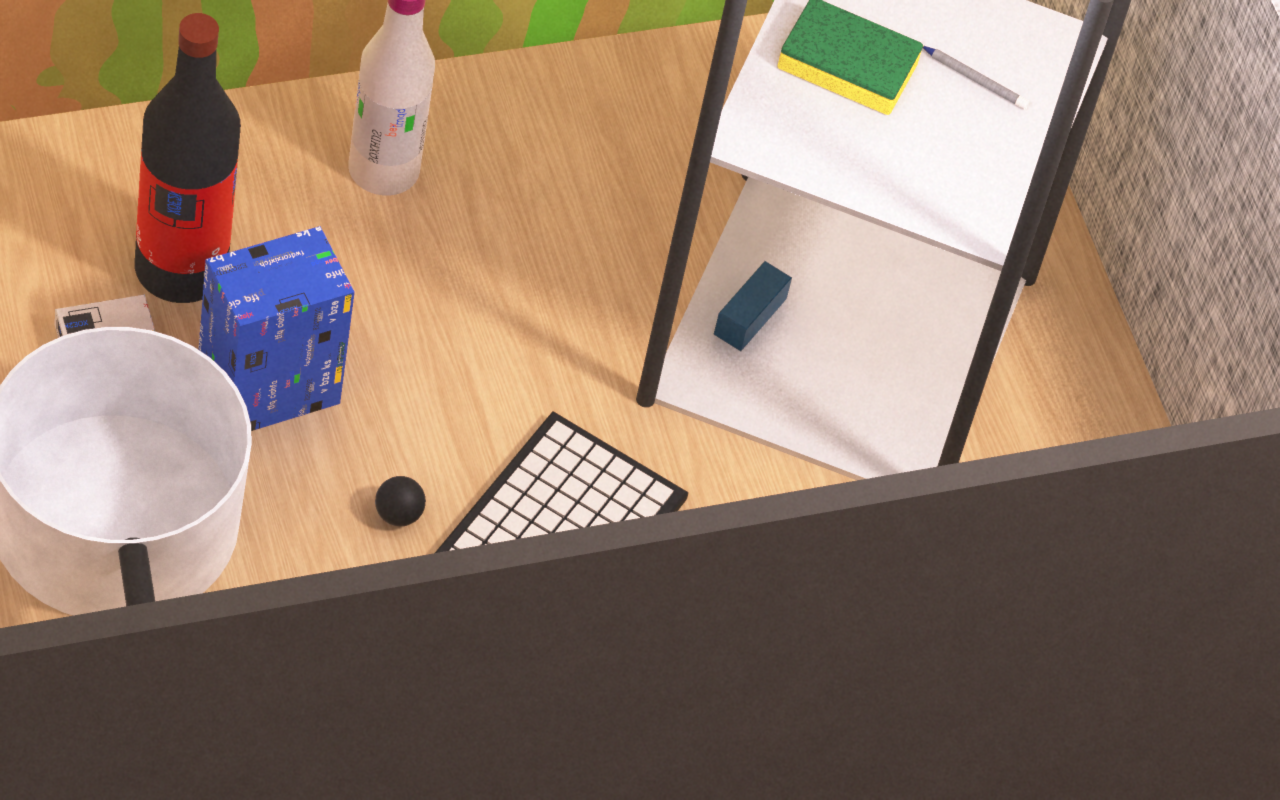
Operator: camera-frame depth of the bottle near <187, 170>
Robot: 340 cm
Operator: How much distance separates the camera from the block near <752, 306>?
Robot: 357 cm
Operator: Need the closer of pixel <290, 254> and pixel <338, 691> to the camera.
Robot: pixel <338, 691>
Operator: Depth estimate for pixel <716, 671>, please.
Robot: 300 cm
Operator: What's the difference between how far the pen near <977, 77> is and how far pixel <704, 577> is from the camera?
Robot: 47 cm
